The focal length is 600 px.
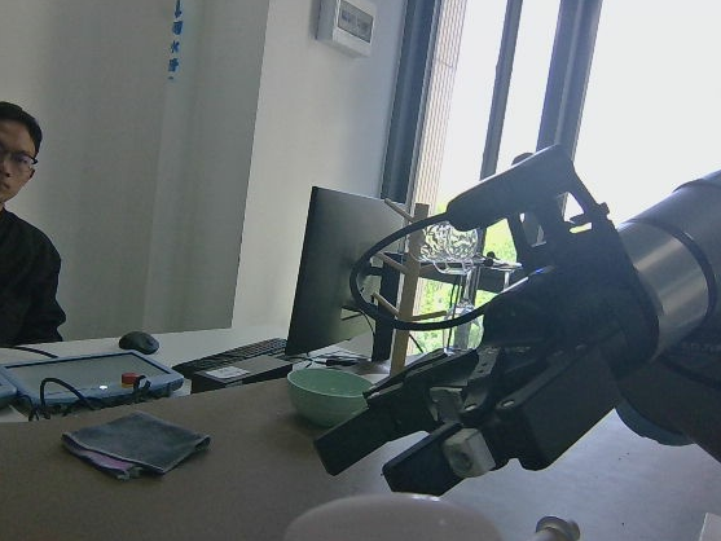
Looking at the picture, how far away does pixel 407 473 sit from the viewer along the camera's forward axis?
24.5 centimetres

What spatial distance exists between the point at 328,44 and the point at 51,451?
2.494 metres

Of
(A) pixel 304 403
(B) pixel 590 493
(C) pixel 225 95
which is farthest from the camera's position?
(C) pixel 225 95

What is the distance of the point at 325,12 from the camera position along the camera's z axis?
2.730 meters

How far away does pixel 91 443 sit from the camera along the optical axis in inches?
26.63

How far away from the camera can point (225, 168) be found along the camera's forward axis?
2.640m

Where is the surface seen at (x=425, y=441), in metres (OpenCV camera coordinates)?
(0.027, 0.072, 0.251)

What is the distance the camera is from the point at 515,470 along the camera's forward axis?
0.798 m

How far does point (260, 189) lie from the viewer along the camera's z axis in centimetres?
264.6

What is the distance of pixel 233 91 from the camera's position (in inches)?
102.38

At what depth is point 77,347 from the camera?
4.681 feet

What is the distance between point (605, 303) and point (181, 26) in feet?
8.899

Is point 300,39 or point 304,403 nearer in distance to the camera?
point 304,403

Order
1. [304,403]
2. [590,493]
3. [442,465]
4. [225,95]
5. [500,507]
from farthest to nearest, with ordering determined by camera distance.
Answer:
[225,95] → [304,403] → [590,493] → [500,507] → [442,465]

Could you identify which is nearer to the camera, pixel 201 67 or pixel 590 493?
pixel 590 493

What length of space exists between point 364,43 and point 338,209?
2.011 metres

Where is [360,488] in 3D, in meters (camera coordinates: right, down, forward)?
(0.000, 0.248, 0.677)

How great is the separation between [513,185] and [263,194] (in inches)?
95.51

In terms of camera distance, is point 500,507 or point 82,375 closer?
point 500,507

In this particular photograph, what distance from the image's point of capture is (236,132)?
8.536 ft

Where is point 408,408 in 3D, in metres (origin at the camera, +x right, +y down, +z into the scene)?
(0.026, 0.075, 0.326)

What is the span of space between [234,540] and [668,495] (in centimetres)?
57.7

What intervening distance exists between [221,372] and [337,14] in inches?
81.38
